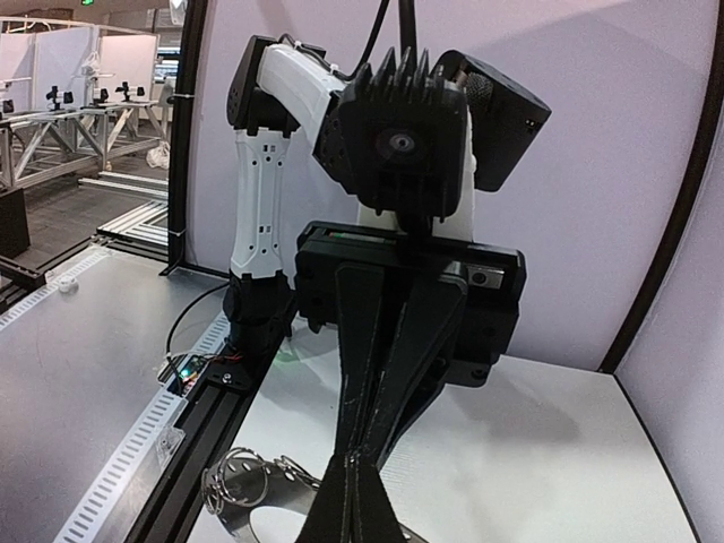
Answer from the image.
The distance from the camera to the spot at (449,265) is 153 millimetres.
The spot at (42,322) is at a depth of 522 millimetres.
The estimated depth of the spot at (235,112) from the camera is 437 millimetres.
Subtracting the depth of the spot at (100,471) from that of the spot at (86,32) gives 2482 millimetres.
The spot at (266,199) sits 483 millimetres from the camera.
